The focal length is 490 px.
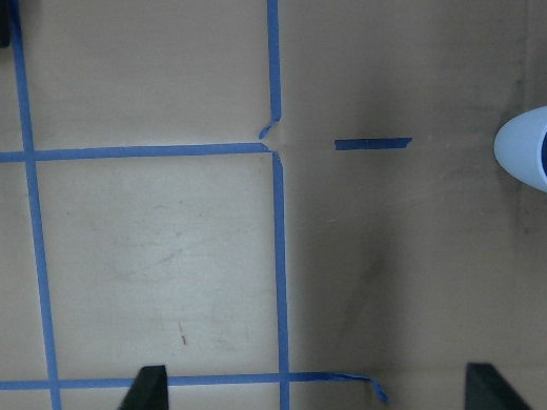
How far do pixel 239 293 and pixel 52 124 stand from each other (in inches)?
9.68

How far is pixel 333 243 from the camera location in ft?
1.59

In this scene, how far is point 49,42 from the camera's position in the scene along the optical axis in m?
0.46

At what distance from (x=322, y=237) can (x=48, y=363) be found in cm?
31.2

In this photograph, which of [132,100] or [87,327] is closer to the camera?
[132,100]

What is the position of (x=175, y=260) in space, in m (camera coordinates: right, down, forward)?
(-0.098, 0.055, 0.492)

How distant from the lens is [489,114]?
0.46 meters

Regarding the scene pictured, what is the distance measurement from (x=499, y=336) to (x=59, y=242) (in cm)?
45.5

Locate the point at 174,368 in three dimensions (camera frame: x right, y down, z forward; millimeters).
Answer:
(-103, 170, 512)

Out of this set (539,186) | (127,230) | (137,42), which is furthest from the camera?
(127,230)

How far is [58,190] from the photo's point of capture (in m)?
0.48

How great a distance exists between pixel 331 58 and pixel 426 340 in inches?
11.76

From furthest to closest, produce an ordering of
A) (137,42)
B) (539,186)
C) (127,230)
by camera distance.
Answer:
(127,230), (137,42), (539,186)

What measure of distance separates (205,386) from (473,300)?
290 mm

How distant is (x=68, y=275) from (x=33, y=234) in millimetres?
54

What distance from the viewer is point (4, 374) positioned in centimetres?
51.6

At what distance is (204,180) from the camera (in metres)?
0.48

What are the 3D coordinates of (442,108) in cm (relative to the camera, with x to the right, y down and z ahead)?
(16.1, -9.2, 46.2)

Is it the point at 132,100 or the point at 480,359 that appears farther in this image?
the point at 480,359

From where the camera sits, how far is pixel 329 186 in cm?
47.6

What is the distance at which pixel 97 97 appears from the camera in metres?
0.47

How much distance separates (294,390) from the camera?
0.51 m

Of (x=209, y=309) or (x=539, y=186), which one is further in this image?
(x=209, y=309)
